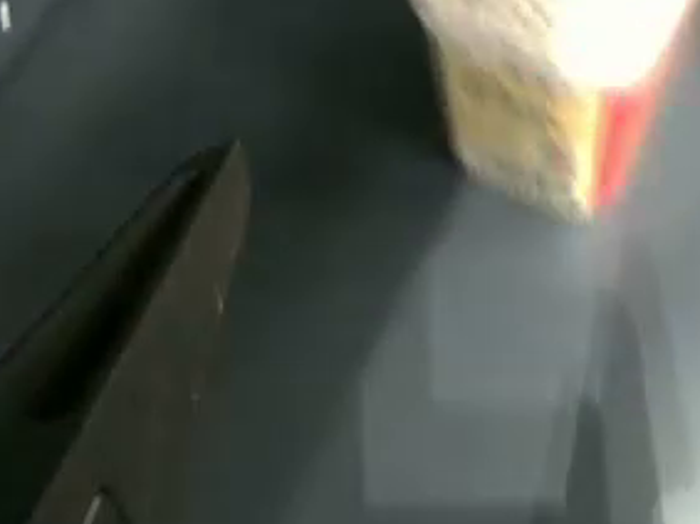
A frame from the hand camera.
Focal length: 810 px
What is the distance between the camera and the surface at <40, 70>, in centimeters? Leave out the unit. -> 28.8
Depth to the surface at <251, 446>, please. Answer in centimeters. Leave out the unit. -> 22.4
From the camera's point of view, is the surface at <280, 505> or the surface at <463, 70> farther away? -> surface at <280, 505>
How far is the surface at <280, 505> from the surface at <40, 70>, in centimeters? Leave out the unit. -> 16.7
